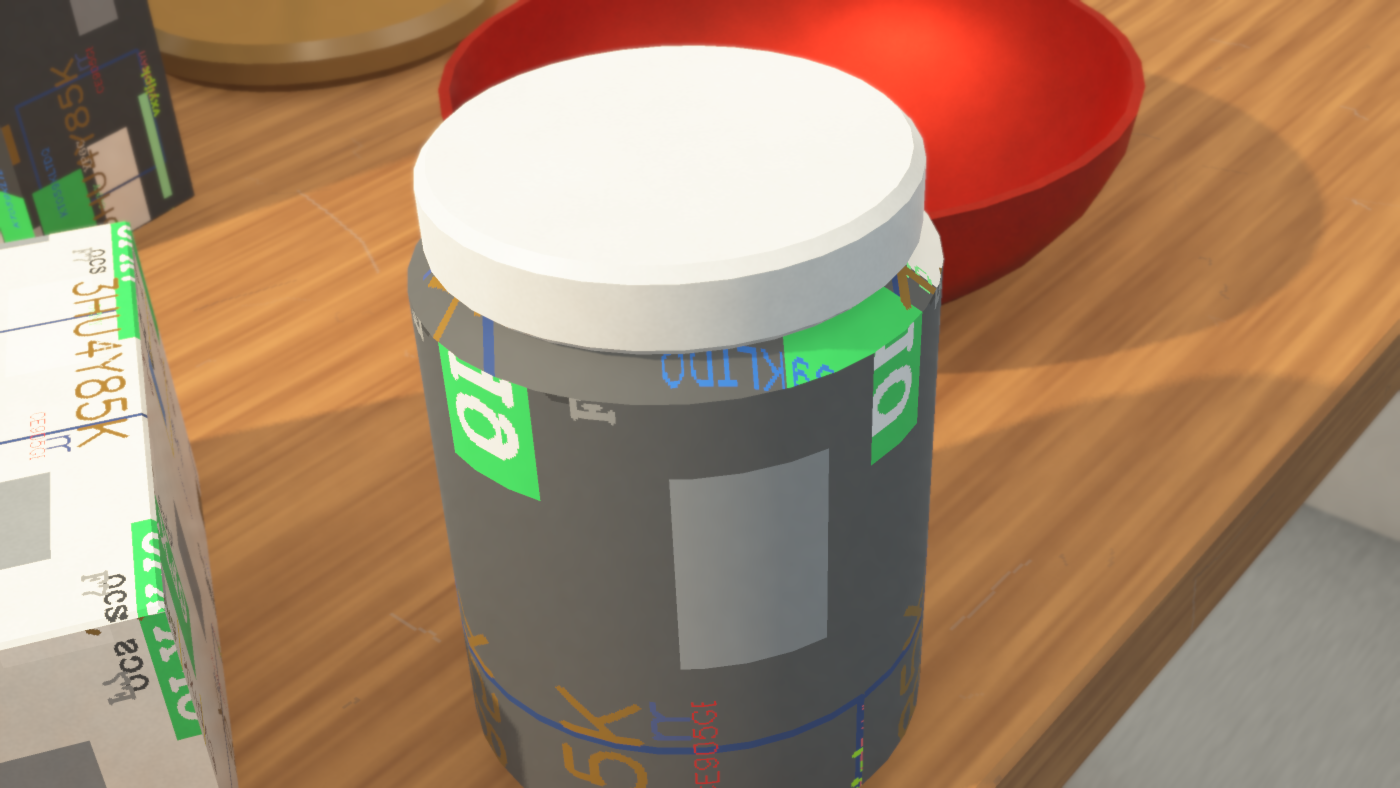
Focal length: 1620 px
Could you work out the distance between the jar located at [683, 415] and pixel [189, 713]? approximately 9.6 centimetres
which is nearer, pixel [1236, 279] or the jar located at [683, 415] the jar located at [683, 415]
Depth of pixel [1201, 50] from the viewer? approximately 57.4 centimetres
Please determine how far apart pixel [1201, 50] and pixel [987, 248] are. approximately 24.1 centimetres
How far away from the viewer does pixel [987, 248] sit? approximately 37.9 centimetres
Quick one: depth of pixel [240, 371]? approximately 42.7 centimetres
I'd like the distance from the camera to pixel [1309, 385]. approximately 40.4 centimetres
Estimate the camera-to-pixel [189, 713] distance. approximately 25.8 centimetres
